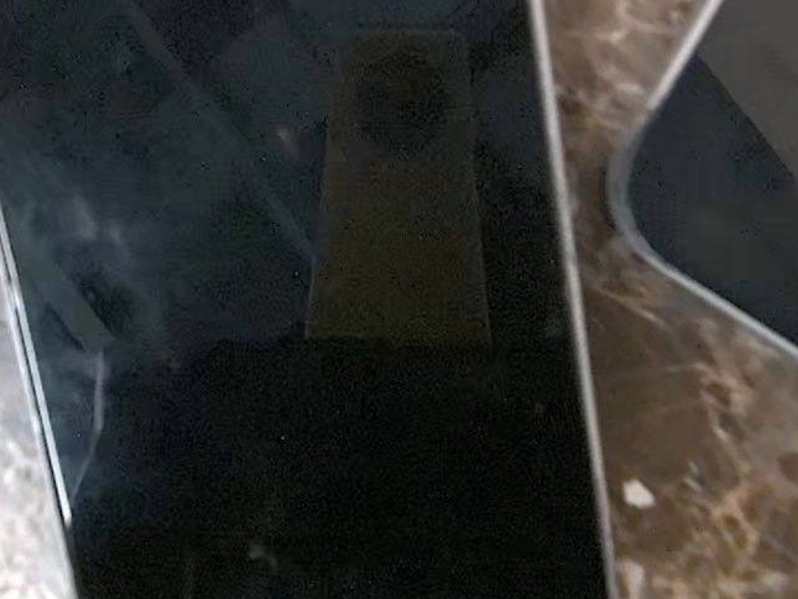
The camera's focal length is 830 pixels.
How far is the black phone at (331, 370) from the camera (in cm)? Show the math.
Actual span ≈ 7.0 cm
Edges: (41, 422), (581, 327)
Apparent span = sqrt((581 - 41)^2 + (422 - 327)^2) = 548 px
Distance from the camera = focal length * actual span / apparent span = 830 * 7.0 / 548 = 10.6 cm
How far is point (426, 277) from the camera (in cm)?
10.6
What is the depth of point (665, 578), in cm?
11.9
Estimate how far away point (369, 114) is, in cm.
10.3
